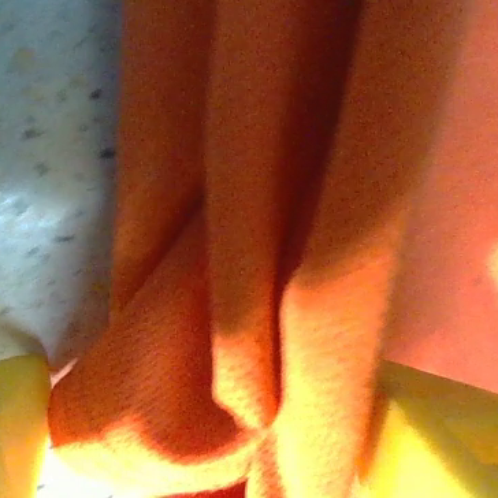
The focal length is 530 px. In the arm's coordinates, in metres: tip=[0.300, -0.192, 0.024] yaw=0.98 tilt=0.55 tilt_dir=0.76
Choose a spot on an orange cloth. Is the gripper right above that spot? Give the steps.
Orange cloth: at (374, 112)
Spot straight below the gripper: (197, 386)
Error right in the image ≈ 0.020 m
Error up in the image ≈ 0.051 m
Image right, in the arm's axes = (cos(yaw), sin(yaw)) = (cos(0.98), sin(0.98)) = (0.557, 0.830)
Image up, in the arm's axes = (-sin(yaw), cos(yaw)) = (-0.830, 0.557)
Move = error right · image right + error up · image up = 0.020 · (0.557, 0.830) + 0.051 · (-0.830, 0.557) = (-0.031, 0.045) m
Goal = tip + move = (0.300, -0.192) + (-0.031, 0.045) = (0.269, -0.147) m
Distance to move = √((-0.031)² + 0.045²) = 0.055 m
Lined up (within 0.02 m)? 0.055 ≥ 0.02, so no
